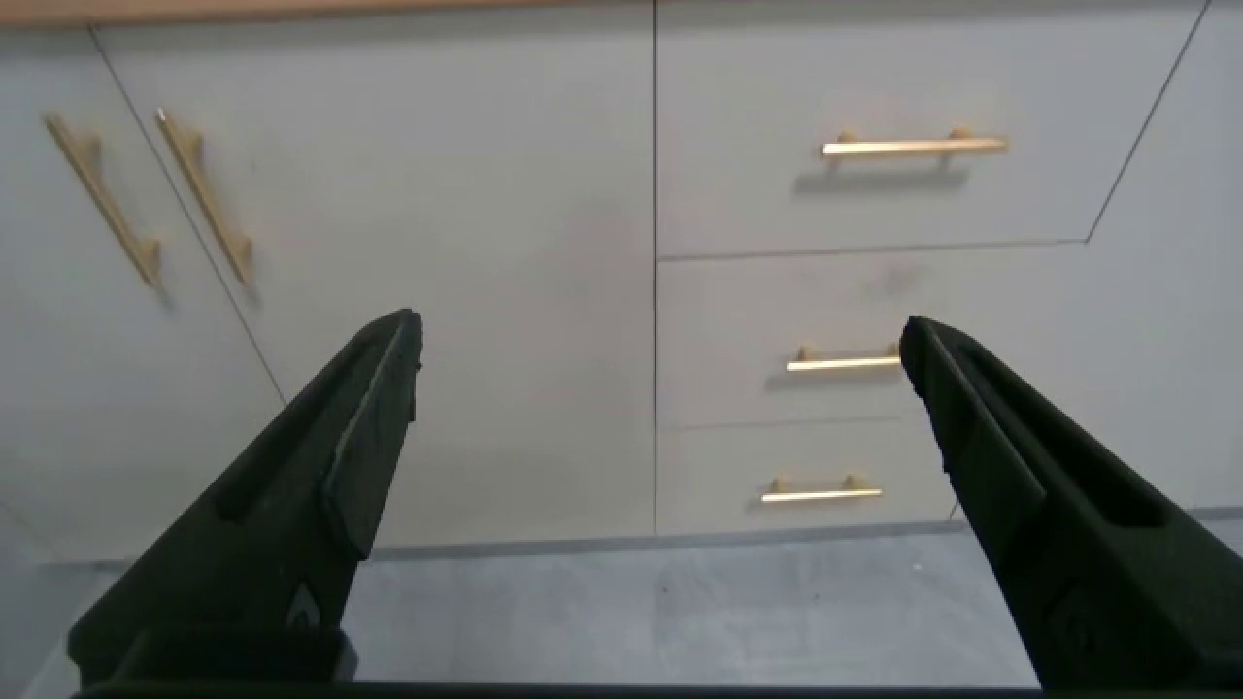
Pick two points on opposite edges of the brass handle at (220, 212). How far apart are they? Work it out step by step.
True size ≈ 13.9 cm
Opposite edges: (172, 115), (251, 273)
Size in pixels = √((251 - 172)² + (273 - 115)²) = 177 px
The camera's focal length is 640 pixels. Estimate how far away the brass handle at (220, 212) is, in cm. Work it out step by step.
Depth = focal length × true size / size in pixels = 640 × 13.9 / 177 = 50.3 cm
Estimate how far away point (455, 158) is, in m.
0.49
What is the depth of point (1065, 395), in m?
0.71
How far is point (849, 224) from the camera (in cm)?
54.5
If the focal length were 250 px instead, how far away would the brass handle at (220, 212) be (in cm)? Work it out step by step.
Depth = focal length × true size / size in pixels = 250 × 13.9 / 177 = 19.6 cm
